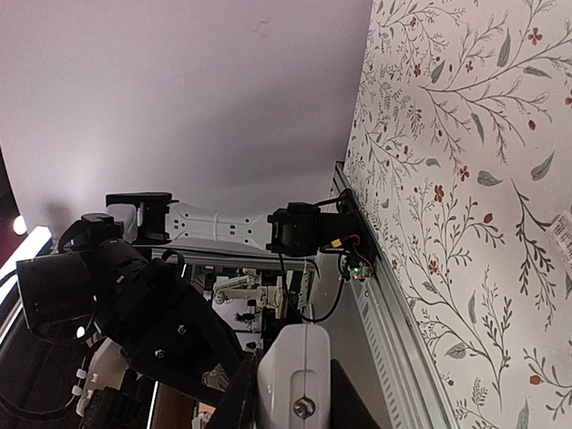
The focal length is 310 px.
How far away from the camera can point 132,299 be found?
17.5 cm

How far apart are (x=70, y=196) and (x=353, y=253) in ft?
2.432

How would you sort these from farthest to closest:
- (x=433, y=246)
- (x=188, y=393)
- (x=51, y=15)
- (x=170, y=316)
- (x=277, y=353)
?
1. (x=51, y=15)
2. (x=433, y=246)
3. (x=170, y=316)
4. (x=188, y=393)
5. (x=277, y=353)

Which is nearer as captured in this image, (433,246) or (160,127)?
(433,246)

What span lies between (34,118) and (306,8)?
0.701 meters

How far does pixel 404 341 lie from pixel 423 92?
0.982 ft

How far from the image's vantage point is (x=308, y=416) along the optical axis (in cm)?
6.5

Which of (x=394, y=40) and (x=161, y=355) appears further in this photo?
(x=394, y=40)

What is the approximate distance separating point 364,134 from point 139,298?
0.465 metres

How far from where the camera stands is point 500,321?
0.622 feet

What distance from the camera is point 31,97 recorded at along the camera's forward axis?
551mm

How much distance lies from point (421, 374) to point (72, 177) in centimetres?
85.7

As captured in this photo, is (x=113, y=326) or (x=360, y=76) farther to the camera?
(x=360, y=76)

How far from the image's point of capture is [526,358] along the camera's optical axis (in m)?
0.154

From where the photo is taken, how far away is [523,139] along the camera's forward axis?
0.583 ft

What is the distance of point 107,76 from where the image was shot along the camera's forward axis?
1.838 ft

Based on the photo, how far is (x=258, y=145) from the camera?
0.681 metres

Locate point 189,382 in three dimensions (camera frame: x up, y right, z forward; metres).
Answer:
(-0.098, -0.056, 0.157)

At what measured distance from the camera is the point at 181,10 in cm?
50.7

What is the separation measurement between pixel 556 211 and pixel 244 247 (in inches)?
28.52

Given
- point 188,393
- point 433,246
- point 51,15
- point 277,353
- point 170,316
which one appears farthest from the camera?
point 51,15

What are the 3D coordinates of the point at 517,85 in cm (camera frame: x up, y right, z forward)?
(9.9, 17.7, 17.7)

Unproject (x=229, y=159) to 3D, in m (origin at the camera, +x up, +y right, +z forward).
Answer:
(0.125, -0.128, 0.696)
